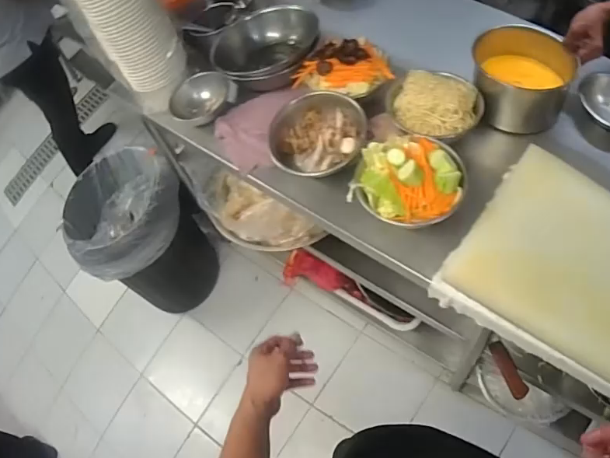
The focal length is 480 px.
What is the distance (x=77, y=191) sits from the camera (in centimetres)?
135.9

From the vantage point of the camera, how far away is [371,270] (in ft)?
3.486

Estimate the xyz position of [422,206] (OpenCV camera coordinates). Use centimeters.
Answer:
(17.4, -3.5, 69.4)

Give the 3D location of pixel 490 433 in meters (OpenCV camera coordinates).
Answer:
(0.533, 0.612, 1.248)

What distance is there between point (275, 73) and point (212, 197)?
0.315 metres

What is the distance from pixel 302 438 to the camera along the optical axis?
140.6 cm

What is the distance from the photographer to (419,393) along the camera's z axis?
1.423 m

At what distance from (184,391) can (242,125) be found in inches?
39.84

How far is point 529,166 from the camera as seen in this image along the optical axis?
703mm

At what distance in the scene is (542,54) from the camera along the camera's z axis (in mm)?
763

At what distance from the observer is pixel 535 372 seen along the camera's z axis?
890 millimetres

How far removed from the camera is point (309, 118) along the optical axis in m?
0.835

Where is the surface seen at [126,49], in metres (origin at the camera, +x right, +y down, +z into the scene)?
(-0.354, -0.335, 0.818)

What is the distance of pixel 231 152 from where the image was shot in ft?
2.924
